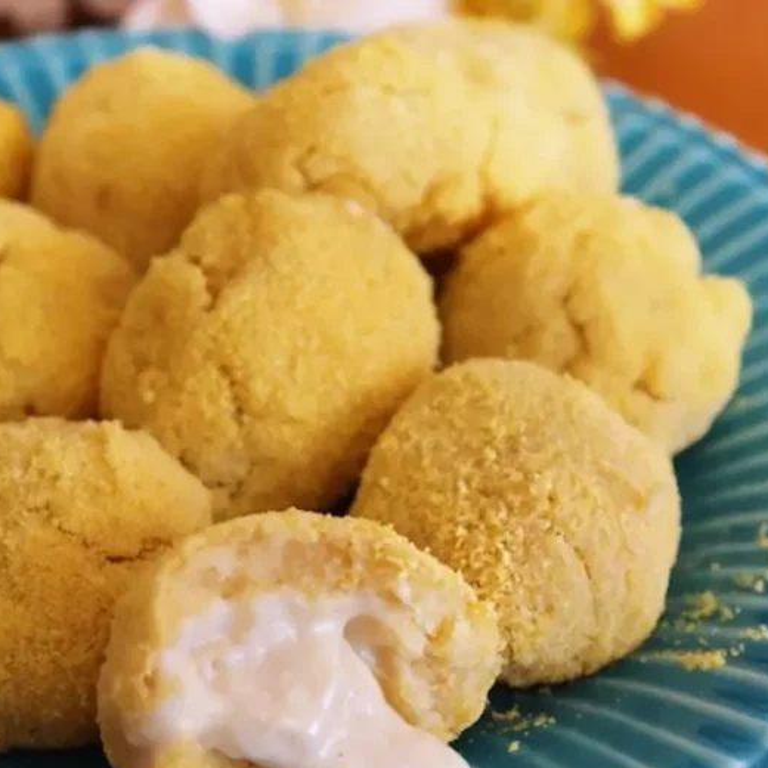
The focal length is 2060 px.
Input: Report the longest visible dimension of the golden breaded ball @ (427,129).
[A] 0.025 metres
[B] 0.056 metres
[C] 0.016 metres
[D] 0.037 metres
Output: B
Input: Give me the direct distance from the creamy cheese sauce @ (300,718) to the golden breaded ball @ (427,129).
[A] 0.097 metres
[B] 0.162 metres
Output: A
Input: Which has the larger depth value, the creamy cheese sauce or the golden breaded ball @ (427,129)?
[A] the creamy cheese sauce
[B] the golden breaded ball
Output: B
